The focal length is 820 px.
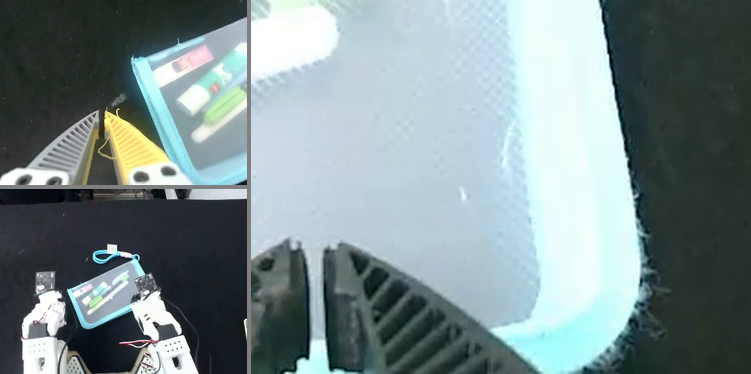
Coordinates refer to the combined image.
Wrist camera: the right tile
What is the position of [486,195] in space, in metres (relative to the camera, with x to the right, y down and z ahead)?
(-0.003, 0.002, 0.179)

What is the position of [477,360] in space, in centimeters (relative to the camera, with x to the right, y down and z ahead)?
(-0.3, 2.2, 10.7)

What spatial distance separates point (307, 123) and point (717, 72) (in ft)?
0.303

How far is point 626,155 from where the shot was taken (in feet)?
0.604

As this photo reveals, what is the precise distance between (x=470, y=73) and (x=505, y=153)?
0.020 meters

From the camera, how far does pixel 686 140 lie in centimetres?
18.8

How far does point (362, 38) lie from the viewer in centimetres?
18.2

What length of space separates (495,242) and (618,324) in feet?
0.104

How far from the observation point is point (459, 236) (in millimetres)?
176

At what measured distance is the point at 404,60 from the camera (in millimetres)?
184

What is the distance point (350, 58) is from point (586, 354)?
0.263 feet

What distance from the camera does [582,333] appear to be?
15.8cm

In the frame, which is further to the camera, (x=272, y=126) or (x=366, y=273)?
(x=272, y=126)

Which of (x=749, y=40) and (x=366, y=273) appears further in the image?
(x=749, y=40)

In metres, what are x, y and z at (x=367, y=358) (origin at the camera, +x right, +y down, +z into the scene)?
(-0.018, 0.023, 0.112)

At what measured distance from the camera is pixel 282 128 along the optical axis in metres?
0.172

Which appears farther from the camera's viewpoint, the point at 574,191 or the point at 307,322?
the point at 574,191

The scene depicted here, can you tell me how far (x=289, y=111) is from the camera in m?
0.173

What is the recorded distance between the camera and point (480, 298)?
0.173 m

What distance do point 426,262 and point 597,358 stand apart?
1.55 inches

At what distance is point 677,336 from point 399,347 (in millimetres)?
81
